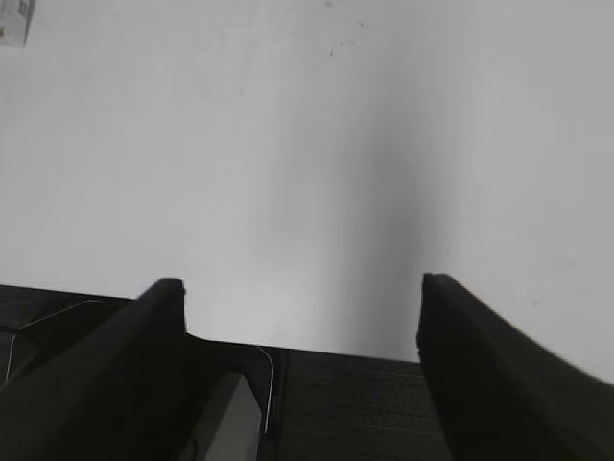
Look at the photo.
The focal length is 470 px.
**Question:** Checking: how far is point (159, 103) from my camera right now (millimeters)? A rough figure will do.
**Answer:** 355 millimeters

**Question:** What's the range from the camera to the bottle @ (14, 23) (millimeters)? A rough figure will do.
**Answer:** 343 millimeters

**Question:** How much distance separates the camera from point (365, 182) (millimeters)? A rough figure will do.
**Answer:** 350 millimeters

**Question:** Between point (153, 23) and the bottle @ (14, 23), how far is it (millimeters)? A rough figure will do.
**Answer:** 98 millimeters

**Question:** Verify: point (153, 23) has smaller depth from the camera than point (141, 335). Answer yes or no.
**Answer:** No

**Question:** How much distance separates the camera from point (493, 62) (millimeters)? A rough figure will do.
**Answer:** 350 millimeters

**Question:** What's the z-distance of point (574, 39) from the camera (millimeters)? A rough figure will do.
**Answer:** 349 millimeters

